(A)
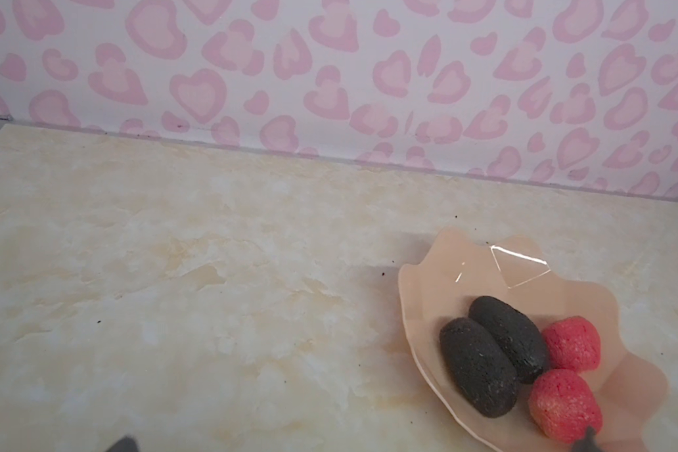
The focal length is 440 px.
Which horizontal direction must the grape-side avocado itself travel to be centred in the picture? left
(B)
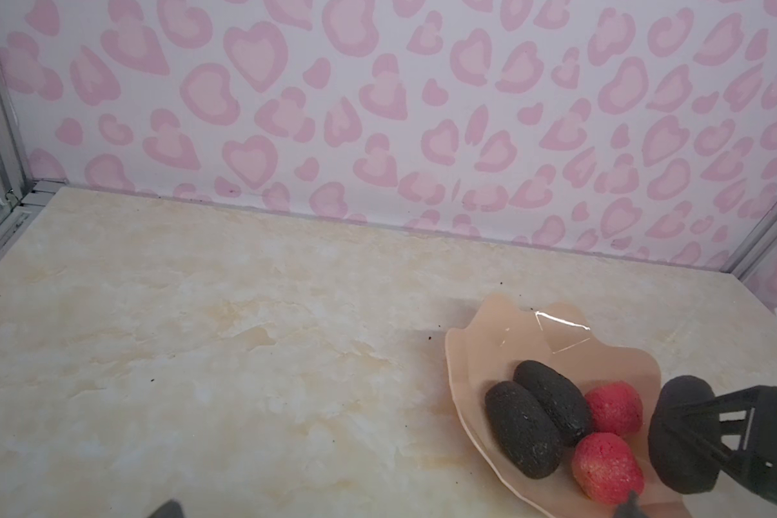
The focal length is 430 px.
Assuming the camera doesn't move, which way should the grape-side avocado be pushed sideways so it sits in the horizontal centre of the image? left
